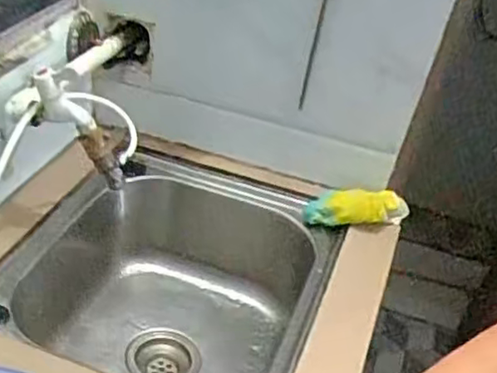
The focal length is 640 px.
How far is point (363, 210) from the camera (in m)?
0.85
